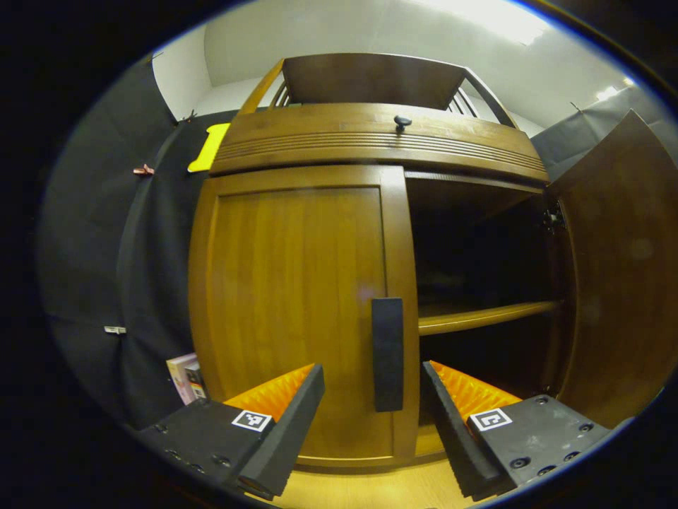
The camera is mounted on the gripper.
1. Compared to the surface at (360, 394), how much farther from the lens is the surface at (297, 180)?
Close to 4.5 cm.
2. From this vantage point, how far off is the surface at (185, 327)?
63.0 cm, roughly.
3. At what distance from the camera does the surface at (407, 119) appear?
It's about 26.1 cm away.
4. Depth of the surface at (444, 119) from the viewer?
About 28.5 cm.
